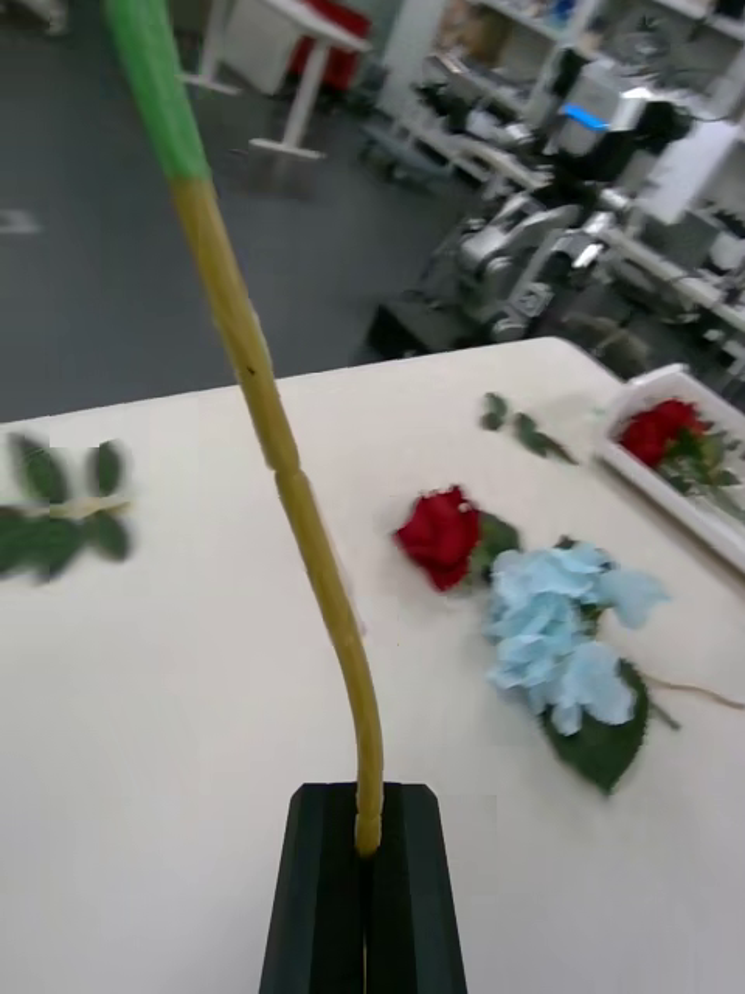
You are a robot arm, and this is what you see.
Question: For a two-finger grasp, how wide is the big green leaf near 104,533, in inches?
Answer: 1.0

Question: For a two-finger grasp, how wide is the red rose near 443,536, in inches?
Answer: 2.9

Question: Find the distance between the red rose near 443,536 and the camera. Use inches.
Answer: 20.6

Question: How long does the big green leaf near 104,533 measure from end to end, in inches?
Answer: 1.6

Question: How far off is the big green leaf near 104,533 from whoever took this picture, in inches?
Answer: 17.2

